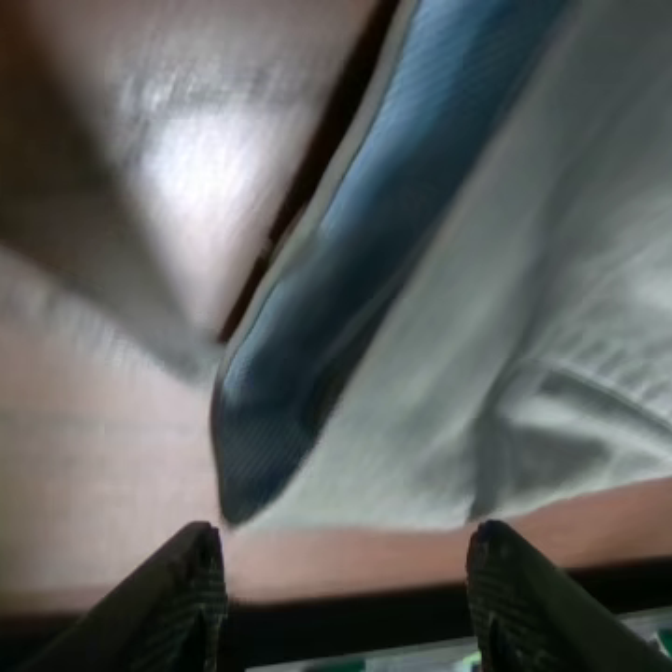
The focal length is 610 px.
Q: Please tell me the depth of the wrinkled cloth at (x=656, y=258) as seen from the camera.
(A) 2 in (B) 3 in (C) 6 in
A: (B)
Q: Is the wrinkled cloth at (x=656, y=258) on the left or right of the gripper as seen in the photo?
(A) right (B) left
A: (A)
Q: For pointing straight at the wrinkled cloth at (x=656, y=258), is the needed shift up or down in the camera frame?
(A) up (B) down
A: (A)
